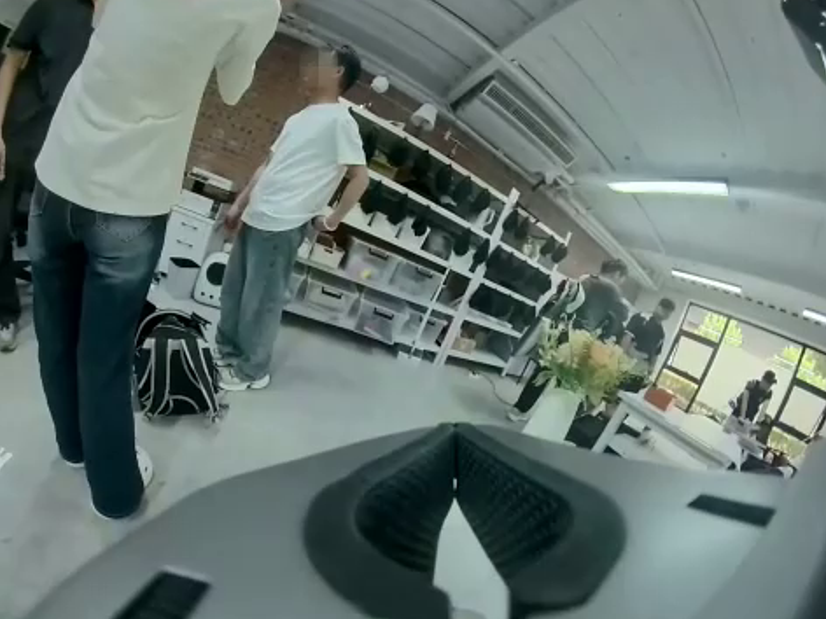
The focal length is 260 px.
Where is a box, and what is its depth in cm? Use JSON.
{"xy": [371, 264], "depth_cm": 212.9}
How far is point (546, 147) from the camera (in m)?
2.48
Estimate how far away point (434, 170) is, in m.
2.17
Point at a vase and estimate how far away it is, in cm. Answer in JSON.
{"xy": [550, 420], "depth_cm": 42.3}
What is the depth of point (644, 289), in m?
4.43
